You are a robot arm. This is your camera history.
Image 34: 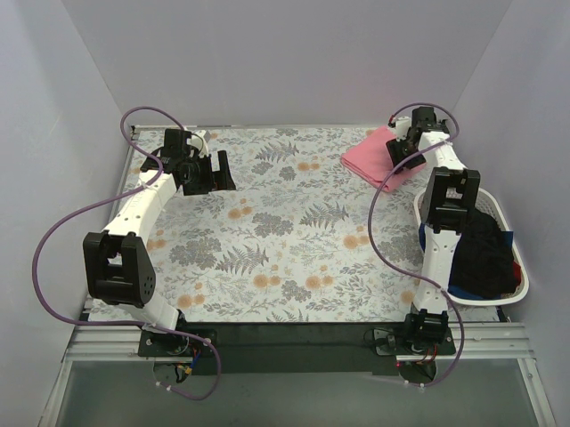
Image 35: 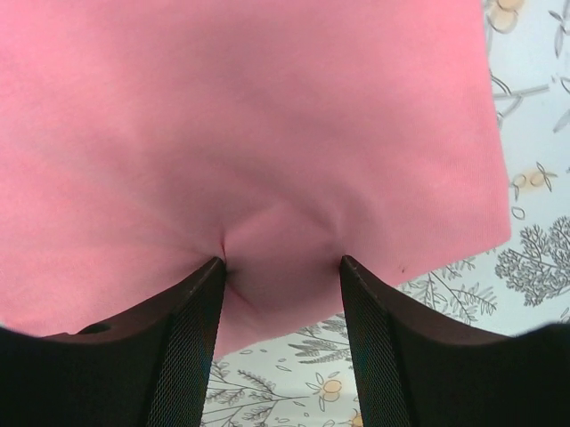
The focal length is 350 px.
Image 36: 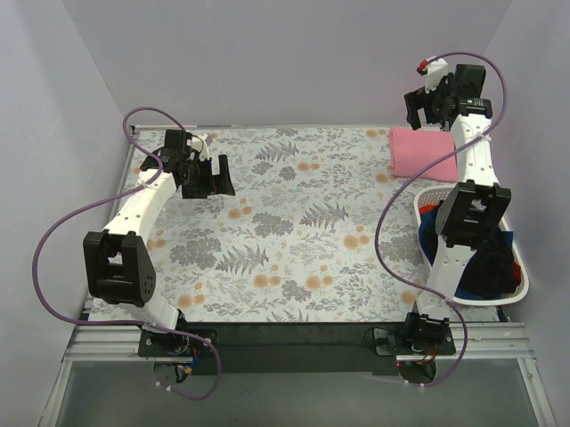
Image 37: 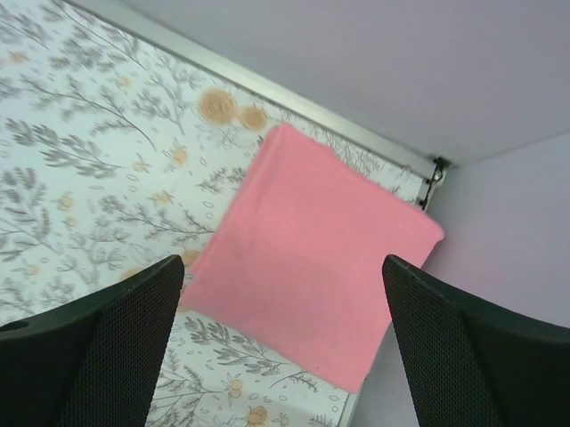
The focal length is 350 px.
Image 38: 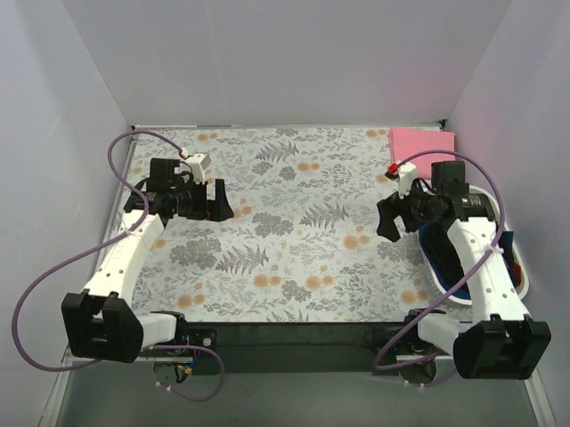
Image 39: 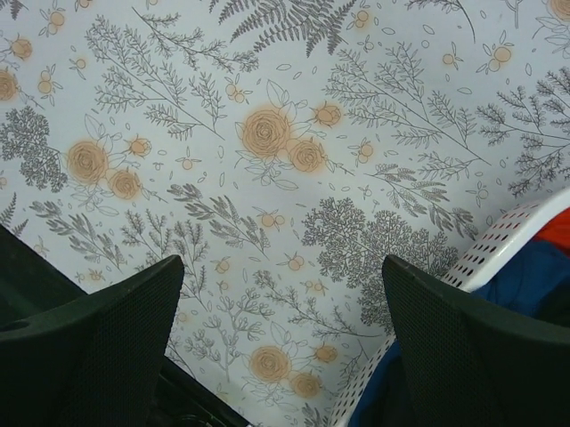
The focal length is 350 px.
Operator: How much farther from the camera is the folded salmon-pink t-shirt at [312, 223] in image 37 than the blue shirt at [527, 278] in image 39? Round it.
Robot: 0.16 meters
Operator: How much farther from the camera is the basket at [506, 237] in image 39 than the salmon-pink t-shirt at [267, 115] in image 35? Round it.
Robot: 0.10 meters
